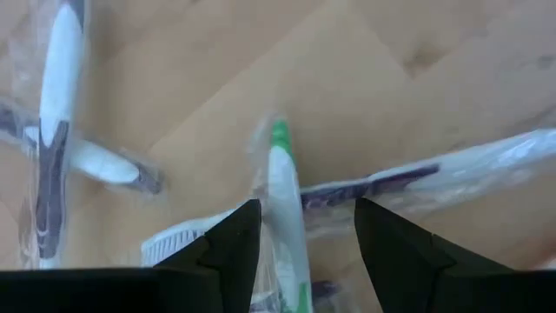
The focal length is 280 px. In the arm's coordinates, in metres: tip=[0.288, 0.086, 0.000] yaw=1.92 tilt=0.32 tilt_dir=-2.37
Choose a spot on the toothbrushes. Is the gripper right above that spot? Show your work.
Toothbrushes: pixel (282, 209)
Spot straight below the gripper: (306, 208)
Offset right in the image ≈ -0.008 m
Offset up in the image ≈ 0.001 m
Image right, in the arm's axes = (cos(yaw), sin(yaw)) = (cos(1.92), sin(1.92)) = (-0.342, 0.940)
Image up, in the arm's axes = (-sin(yaw), cos(yaw)) = (-0.940, -0.342)
Move = offset right × image right + offset up × image up = -0.008 × (-0.342, 0.940) + 0.001 × (-0.940, -0.342) = (0.002, -0.008) m
Goal = tip + move = (0.288, 0.086) + (0.002, -0.008) = (0.290, 0.078) m
Distance to move = √(0.002² + (-0.008)²) = 0.008 m
Lined up (within 0.02 m)? 0.008 < 0.02, so yes
